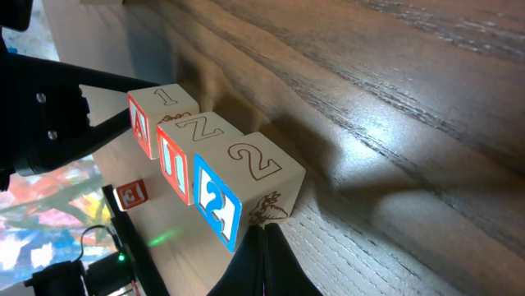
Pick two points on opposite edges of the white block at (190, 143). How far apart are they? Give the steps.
Actual size: about 4.0 cm
Endpoints: (166, 177), (213, 113)
Apparent size = sqrt((213 - 166)^2 + (177 - 113)^2) = 79 px
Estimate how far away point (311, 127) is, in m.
0.090
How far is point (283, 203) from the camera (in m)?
0.101
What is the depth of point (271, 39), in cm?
9.3
